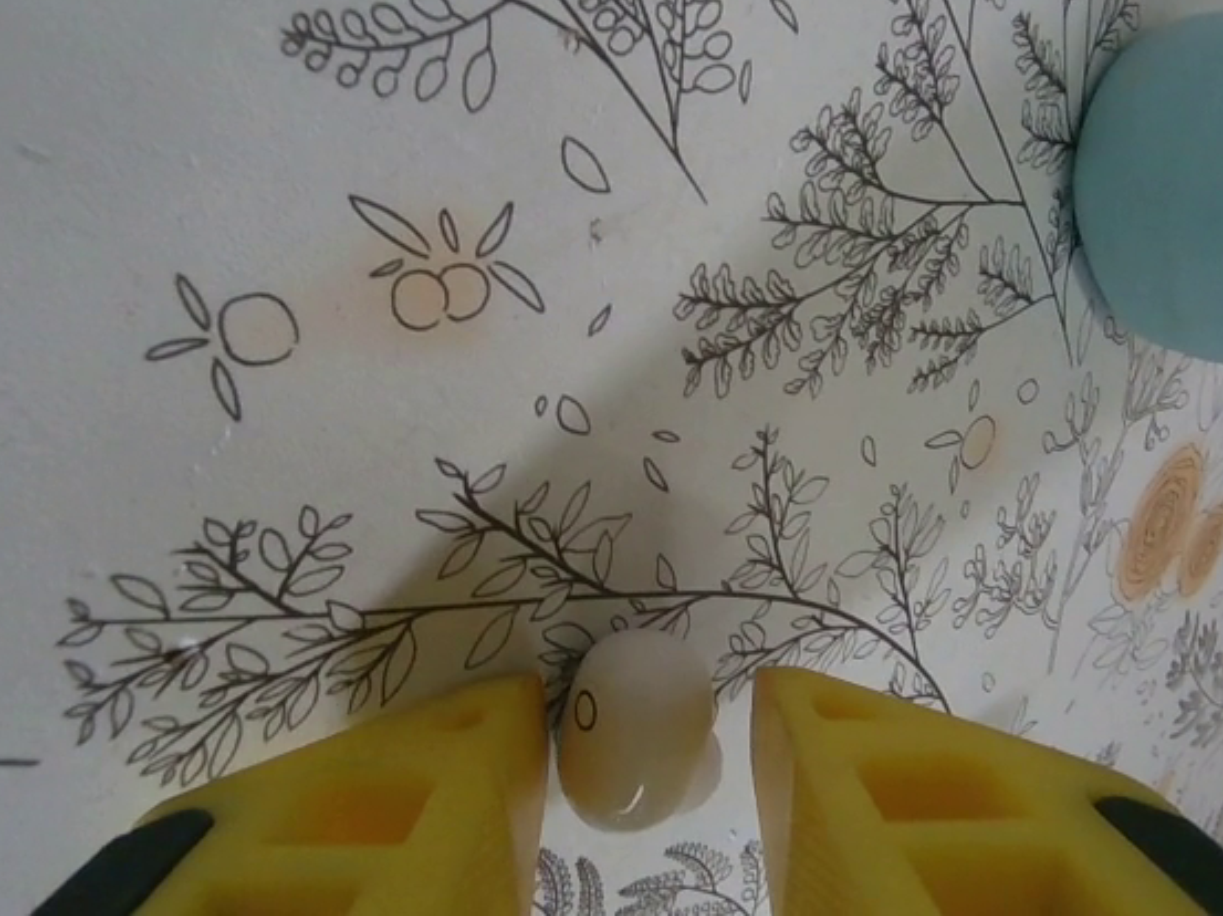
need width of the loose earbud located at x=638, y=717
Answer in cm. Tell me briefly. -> The loose earbud located at x=638, y=717: about 1.7 centimetres.
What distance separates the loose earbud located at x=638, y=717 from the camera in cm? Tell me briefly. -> Close to 8.7 centimetres.
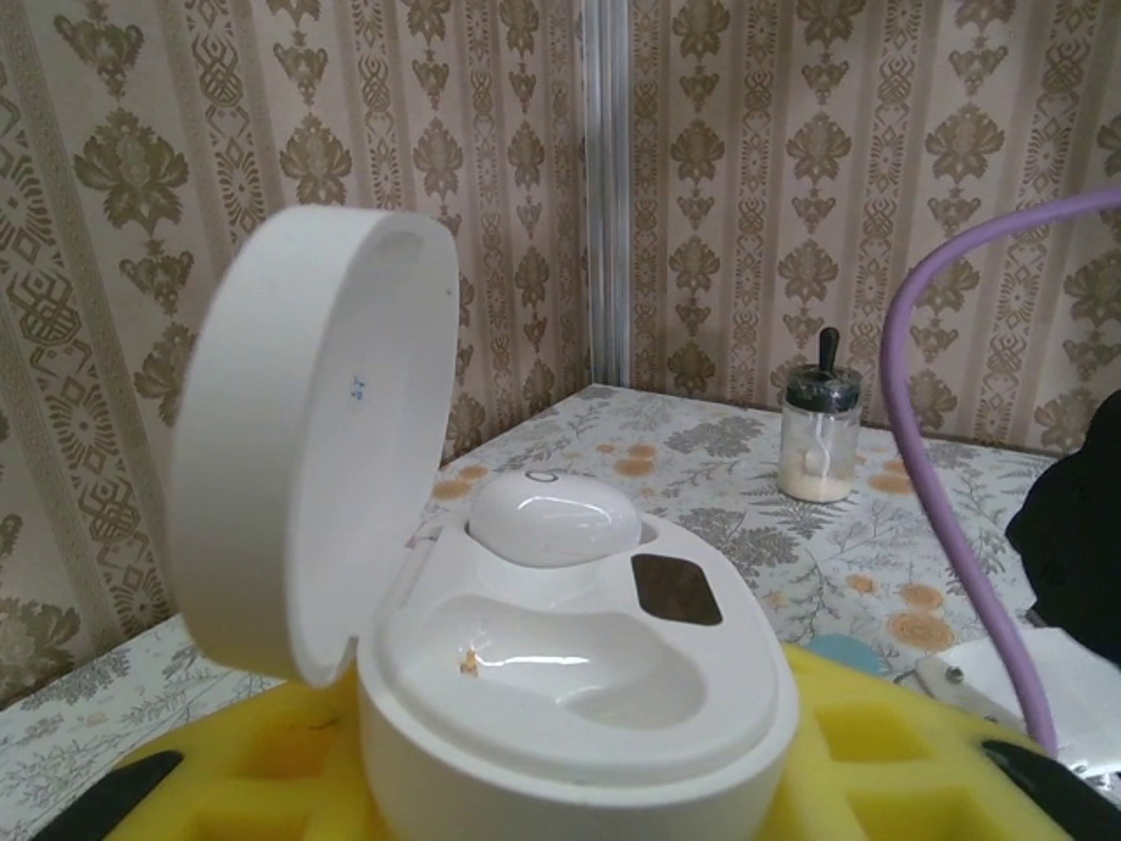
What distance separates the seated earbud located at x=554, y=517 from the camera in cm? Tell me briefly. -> Close to 7.9 centimetres.
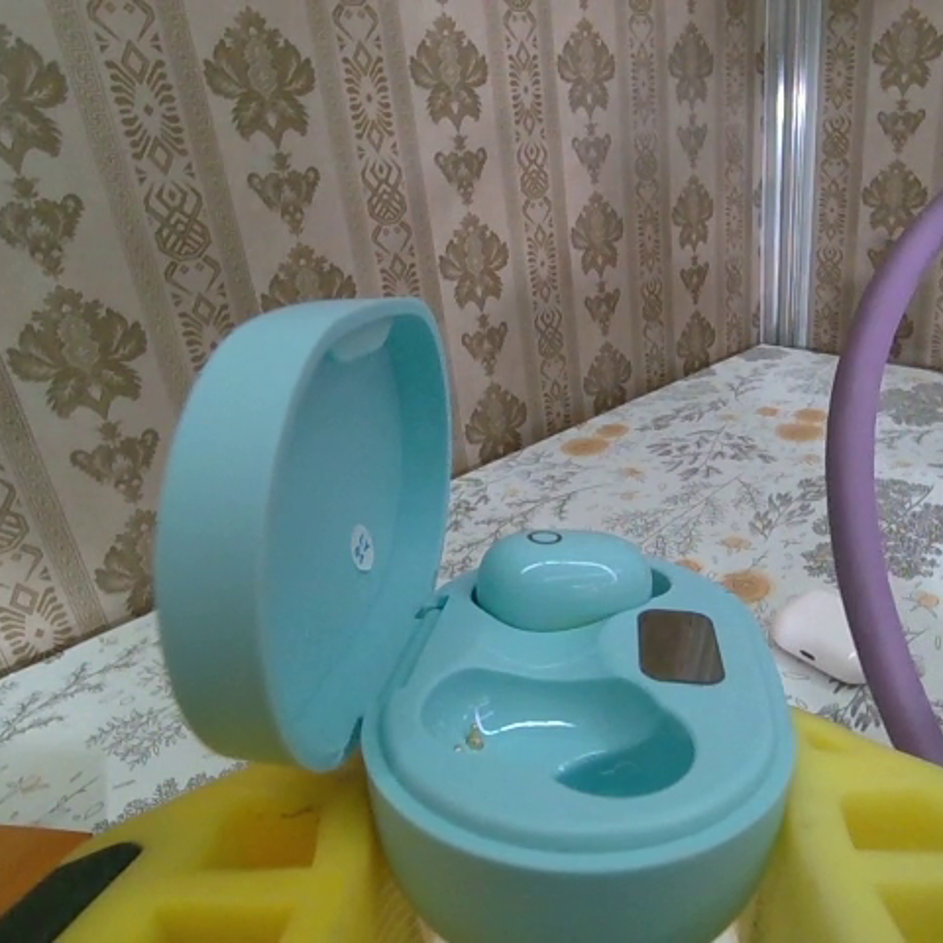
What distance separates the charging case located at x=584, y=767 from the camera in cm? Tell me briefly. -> Close to 7.0 centimetres.
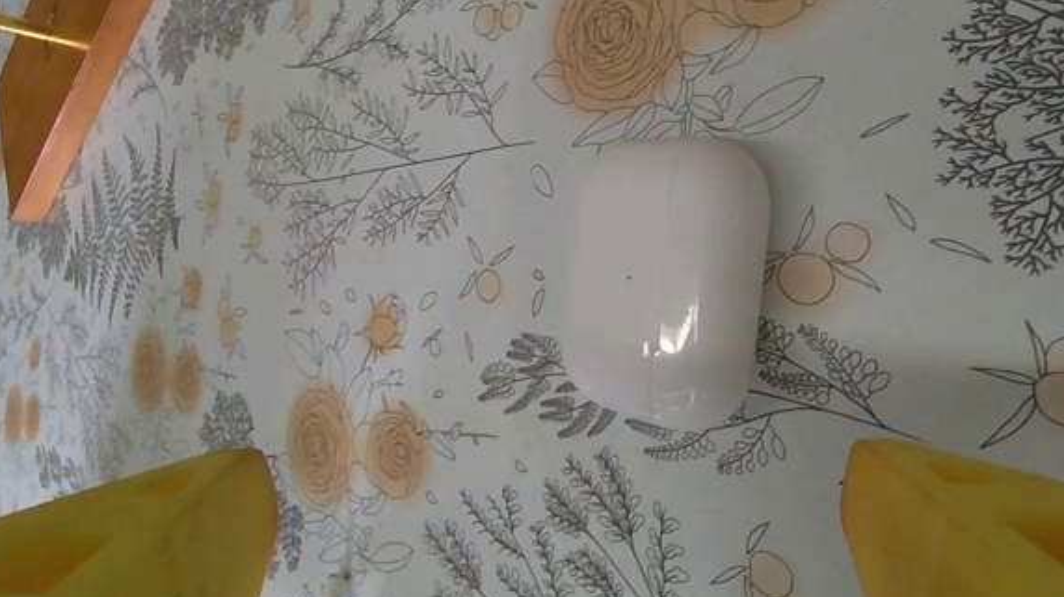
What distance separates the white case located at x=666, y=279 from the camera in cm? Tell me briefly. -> Close to 14.2 centimetres.
